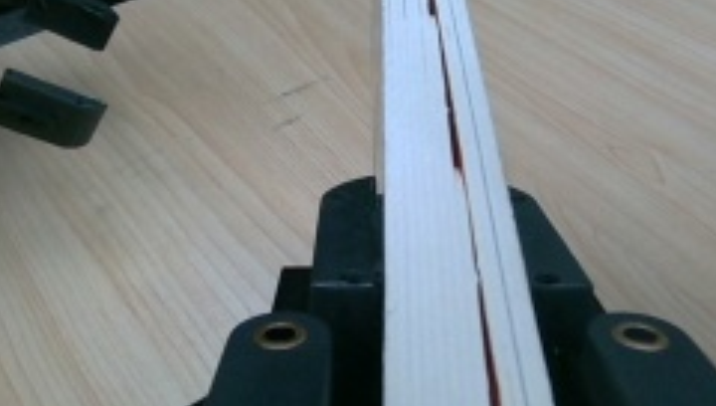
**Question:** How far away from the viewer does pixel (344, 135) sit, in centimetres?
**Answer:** Depth: 33.0 centimetres.

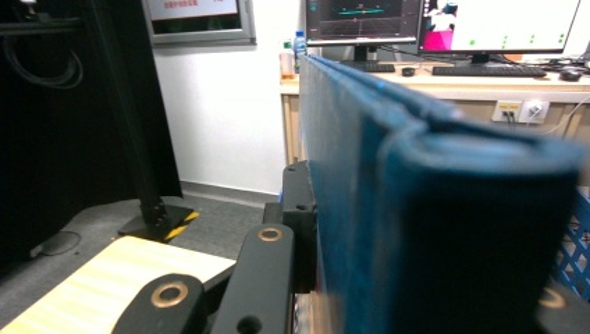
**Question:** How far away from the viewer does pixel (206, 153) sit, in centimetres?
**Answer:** Depth: 182.9 centimetres.

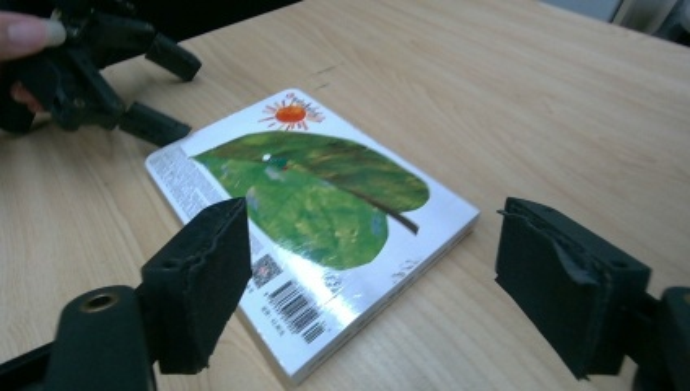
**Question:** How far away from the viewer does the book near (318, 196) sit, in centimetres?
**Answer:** Depth: 20.5 centimetres.

